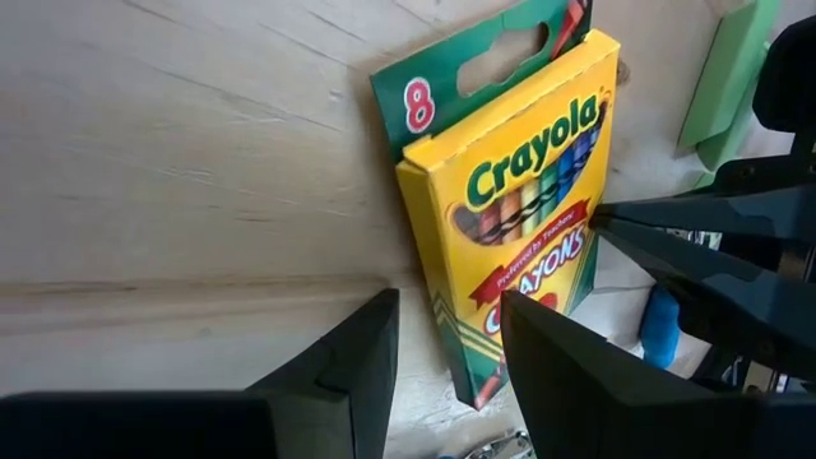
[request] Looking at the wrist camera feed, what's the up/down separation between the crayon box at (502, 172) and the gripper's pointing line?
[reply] Up by 36 mm.
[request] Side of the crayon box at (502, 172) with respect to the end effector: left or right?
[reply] Right.
